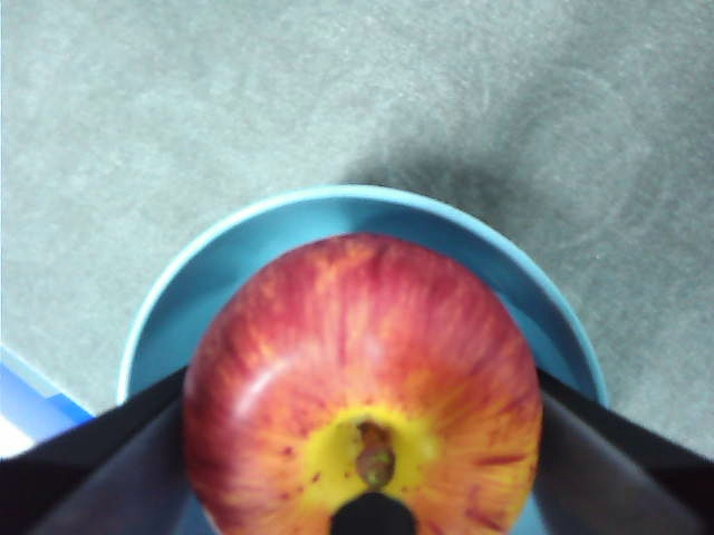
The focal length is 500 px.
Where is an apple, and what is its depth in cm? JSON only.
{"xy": [363, 368], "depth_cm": 8.1}
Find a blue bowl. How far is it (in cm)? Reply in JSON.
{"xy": [221, 259], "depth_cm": 13.4}
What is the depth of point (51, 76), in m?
0.18
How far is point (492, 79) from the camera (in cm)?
16.1
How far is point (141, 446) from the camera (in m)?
0.09
